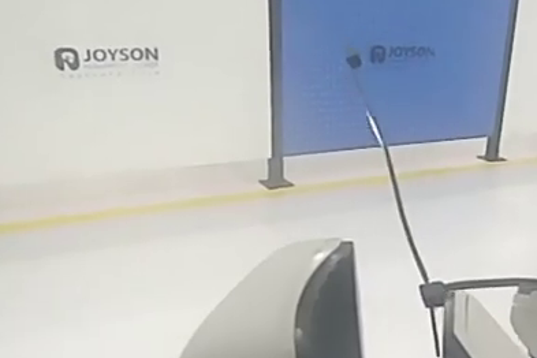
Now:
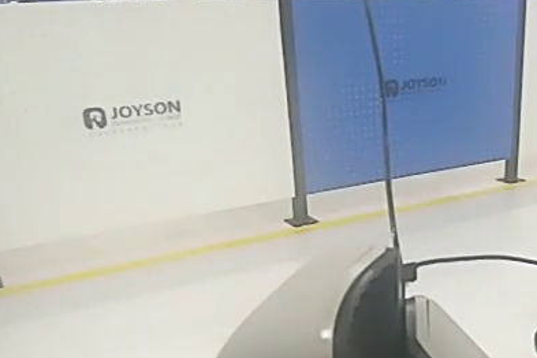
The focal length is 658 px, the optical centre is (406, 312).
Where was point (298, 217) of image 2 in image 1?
[273, 179]
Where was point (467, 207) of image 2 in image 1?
[446, 182]
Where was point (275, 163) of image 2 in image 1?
[253, 121]
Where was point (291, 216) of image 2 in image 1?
[266, 177]
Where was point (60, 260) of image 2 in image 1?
[23, 204]
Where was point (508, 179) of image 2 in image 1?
[489, 157]
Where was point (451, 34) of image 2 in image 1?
[442, 4]
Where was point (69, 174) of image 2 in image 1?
[36, 115]
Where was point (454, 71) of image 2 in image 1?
[443, 42]
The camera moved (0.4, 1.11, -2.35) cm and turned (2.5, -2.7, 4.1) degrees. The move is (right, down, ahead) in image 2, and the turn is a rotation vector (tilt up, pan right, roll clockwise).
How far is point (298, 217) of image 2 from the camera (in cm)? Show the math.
Same point in image 1: (273, 179)
Lens distortion: small
With the camera's turn undone = (273, 179) rotated by (-2.5, 2.7, -4.1) degrees = (298, 218)
Parallax in y = 218 − 217 = 1 px, too small to triangulate
Depth ≈ 327.0 cm
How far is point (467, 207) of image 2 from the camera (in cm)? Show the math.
Same point in image 1: (446, 182)
Lens distortion: small
With the camera's turn undone = (446, 182) rotated by (-2.5, 2.7, -4.1) degrees = (468, 208)
Parallax in x = 468 − 467 = 1 px, too small to triangulate
Depth ≈ 356.0 cm
